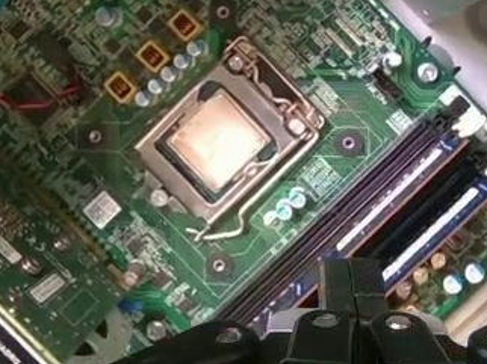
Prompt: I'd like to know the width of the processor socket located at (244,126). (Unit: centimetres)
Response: roughly 6.7 centimetres

